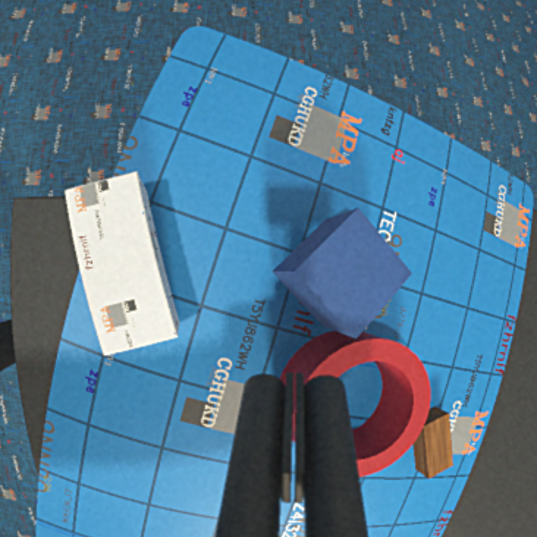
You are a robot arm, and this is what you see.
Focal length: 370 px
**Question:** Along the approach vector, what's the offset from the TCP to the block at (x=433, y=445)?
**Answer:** 12.5cm.

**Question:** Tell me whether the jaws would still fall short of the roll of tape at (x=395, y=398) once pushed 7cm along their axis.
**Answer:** Yes.

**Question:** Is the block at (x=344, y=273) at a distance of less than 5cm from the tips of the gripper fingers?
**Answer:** No.

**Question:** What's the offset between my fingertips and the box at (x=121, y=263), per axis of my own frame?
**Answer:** 9.8cm left, 0.6cm up, 8.9cm forward.

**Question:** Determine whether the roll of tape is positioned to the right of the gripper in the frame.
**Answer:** Yes.

